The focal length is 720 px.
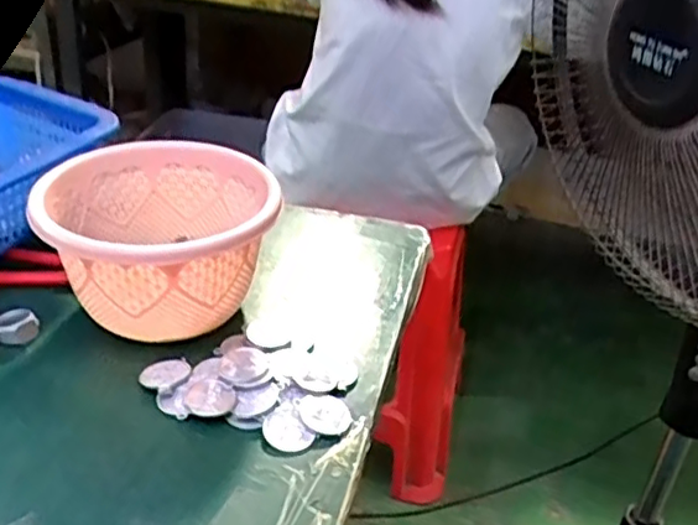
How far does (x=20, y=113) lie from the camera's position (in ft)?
1.854

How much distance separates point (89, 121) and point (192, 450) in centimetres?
26.5

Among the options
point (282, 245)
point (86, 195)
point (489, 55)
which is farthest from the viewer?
point (489, 55)

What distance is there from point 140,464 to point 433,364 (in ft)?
2.854

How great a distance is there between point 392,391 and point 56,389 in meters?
0.830

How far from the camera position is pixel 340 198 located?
1.069 meters

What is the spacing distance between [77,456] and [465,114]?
2.262ft

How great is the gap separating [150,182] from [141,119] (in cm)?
156.0

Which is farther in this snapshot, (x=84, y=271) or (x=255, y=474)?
(x=84, y=271)

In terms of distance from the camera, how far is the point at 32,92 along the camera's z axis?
21.60 inches

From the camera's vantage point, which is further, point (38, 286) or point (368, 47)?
point (368, 47)

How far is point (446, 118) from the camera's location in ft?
3.060

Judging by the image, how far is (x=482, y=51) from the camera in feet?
2.834

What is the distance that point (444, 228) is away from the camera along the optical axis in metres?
1.105

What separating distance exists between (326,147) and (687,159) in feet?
1.997

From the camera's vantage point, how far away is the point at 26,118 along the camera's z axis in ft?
1.850

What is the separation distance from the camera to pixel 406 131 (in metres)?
0.963

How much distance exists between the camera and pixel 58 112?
54.8 centimetres

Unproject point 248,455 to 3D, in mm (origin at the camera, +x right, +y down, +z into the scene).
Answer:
(-54, 103, 384)

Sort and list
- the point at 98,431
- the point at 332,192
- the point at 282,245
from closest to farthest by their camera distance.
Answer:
the point at 98,431 → the point at 282,245 → the point at 332,192

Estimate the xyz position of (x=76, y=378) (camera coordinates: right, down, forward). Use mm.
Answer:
(-162, 69, 426)

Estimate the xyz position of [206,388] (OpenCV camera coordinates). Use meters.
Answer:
(-0.082, 0.072, 0.410)

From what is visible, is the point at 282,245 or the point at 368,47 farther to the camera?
the point at 368,47
